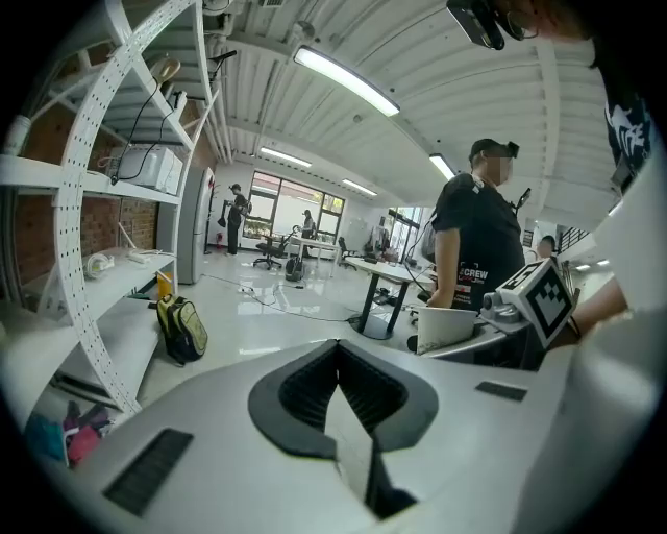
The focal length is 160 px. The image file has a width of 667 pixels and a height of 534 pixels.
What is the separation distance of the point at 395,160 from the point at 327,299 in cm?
303.0

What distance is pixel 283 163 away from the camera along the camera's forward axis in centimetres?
411.6

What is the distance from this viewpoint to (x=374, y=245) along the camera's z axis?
5321 millimetres

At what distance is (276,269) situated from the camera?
10.510 ft

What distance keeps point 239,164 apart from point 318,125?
2.888 metres

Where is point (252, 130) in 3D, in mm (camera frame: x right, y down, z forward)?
(-1555, -2589, 2269)

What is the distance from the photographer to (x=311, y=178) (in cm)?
468.7

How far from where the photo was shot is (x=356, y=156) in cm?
304.3

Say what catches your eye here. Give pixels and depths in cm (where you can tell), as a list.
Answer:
- cup (447, 329): 14.8 cm
- backpack (182, 329)

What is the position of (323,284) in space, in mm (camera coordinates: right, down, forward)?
(-193, 359, 2970)

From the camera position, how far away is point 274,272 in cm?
297.2

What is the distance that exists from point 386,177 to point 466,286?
12.875 feet

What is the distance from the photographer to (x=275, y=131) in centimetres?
246.5

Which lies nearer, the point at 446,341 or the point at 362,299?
the point at 446,341

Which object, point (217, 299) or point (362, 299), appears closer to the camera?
point (217, 299)

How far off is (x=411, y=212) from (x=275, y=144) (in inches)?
190.04

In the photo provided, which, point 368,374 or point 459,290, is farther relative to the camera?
point 459,290

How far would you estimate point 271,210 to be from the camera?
4686 mm
